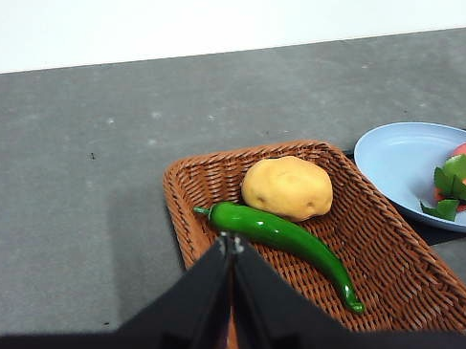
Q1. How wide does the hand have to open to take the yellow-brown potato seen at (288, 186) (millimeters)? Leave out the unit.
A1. 60

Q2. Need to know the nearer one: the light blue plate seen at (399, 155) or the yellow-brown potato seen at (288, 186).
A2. yellow-brown potato

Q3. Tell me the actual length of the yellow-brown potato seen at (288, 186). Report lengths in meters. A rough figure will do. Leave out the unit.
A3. 0.09

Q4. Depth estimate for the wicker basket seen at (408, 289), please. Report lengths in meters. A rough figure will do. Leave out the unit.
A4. 0.35

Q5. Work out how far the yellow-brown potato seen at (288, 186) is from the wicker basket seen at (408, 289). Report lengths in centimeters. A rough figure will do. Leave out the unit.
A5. 13

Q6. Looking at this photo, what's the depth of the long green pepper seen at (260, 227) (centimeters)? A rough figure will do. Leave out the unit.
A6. 40

